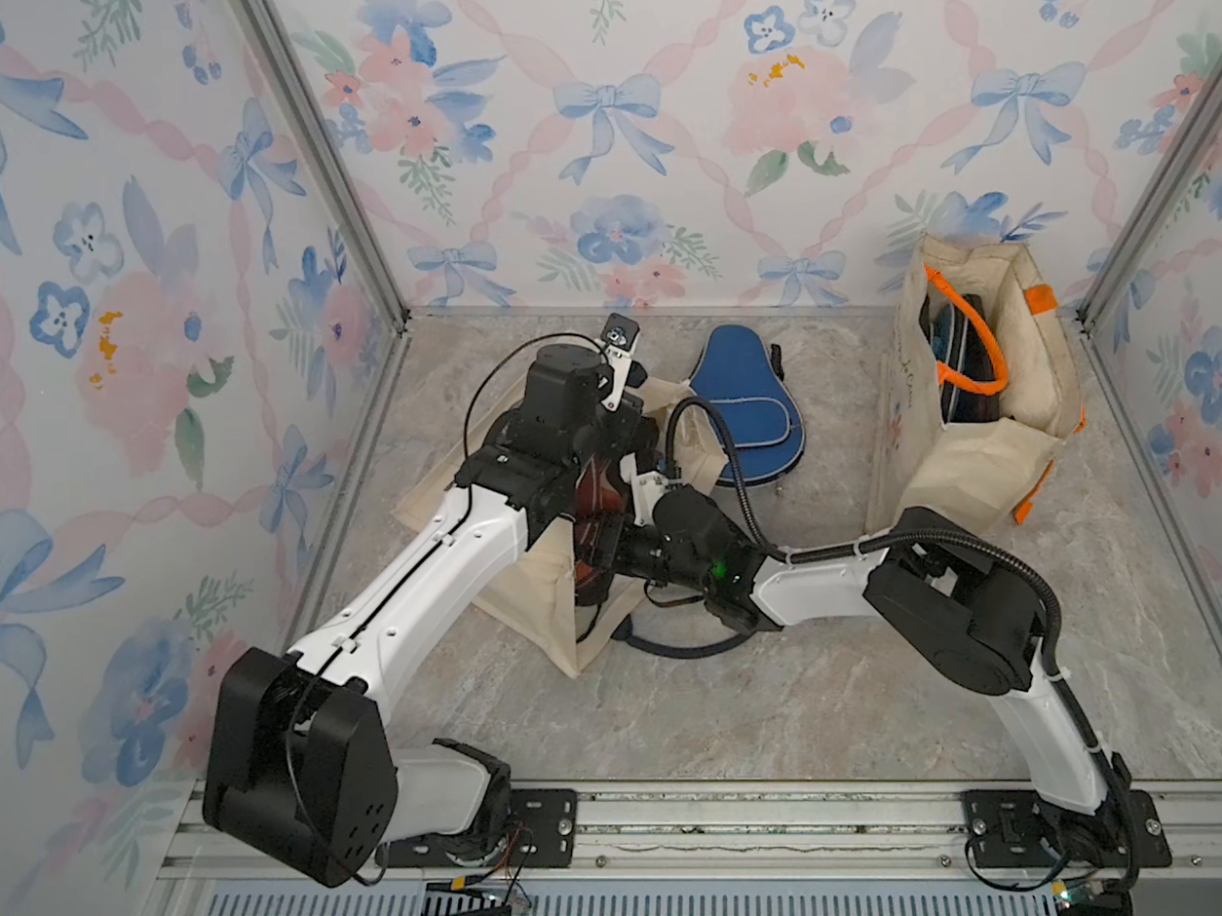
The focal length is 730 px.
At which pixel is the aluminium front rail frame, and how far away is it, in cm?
(615, 836), 76.5 cm
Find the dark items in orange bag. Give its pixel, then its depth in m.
(958, 345), 0.932 m
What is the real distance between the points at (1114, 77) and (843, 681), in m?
0.84
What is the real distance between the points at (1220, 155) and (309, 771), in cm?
119.5
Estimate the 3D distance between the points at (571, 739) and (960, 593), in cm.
48.6
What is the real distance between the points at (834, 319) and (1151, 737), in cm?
71.1
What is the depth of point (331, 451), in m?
1.08
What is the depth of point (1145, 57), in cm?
92.9
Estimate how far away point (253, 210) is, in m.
0.89
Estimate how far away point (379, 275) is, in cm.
117.3
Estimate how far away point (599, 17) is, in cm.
89.8
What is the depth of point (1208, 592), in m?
0.98
